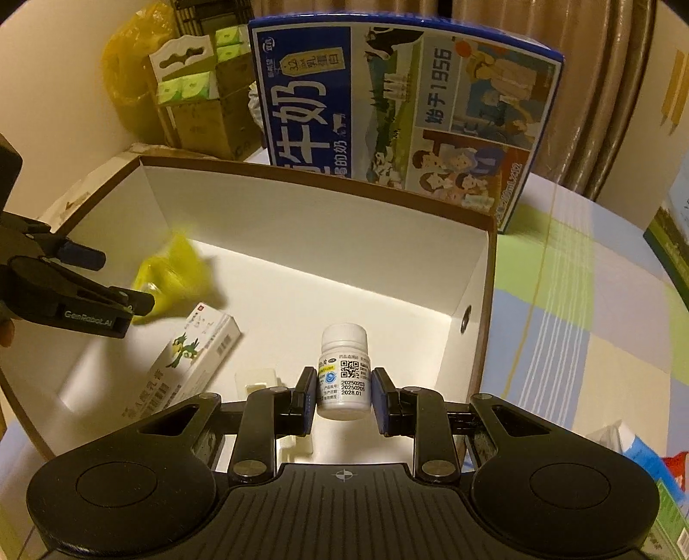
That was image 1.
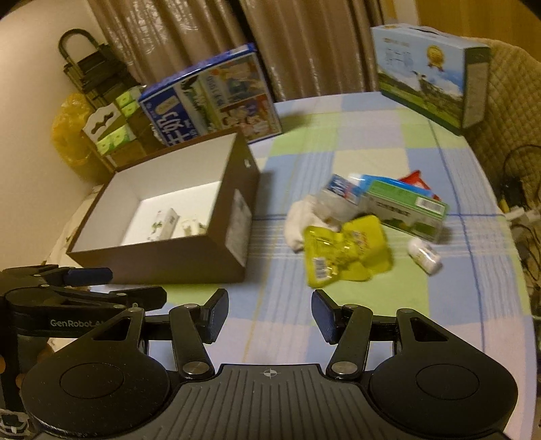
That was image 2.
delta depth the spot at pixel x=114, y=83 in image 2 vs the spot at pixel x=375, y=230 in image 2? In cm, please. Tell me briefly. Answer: Close to 117.6 cm.
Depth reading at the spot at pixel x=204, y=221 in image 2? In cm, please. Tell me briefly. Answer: About 47.8 cm from the camera.
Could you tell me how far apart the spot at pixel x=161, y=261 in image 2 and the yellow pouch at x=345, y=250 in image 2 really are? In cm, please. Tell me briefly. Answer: Around 25.4 cm, point to point.
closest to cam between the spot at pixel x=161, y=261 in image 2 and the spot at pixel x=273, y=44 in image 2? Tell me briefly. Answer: The spot at pixel x=161, y=261 in image 2, I think.
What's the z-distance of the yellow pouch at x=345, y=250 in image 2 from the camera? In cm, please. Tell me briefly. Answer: Estimated at 30.8 cm.
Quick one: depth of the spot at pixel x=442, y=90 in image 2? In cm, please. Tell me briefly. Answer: Maybe 37.6 cm.
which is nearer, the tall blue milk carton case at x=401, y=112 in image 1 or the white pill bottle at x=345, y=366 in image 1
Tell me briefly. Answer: It looks like the white pill bottle is nearer.
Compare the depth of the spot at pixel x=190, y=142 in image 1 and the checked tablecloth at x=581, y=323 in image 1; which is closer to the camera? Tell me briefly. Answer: the checked tablecloth at x=581, y=323 in image 1
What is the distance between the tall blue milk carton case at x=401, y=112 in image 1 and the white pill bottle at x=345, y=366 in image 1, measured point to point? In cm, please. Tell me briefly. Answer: Roughly 24.4 cm in a straight line.
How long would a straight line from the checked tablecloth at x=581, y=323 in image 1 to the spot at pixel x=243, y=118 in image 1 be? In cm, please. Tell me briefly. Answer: Roughly 115.8 cm.
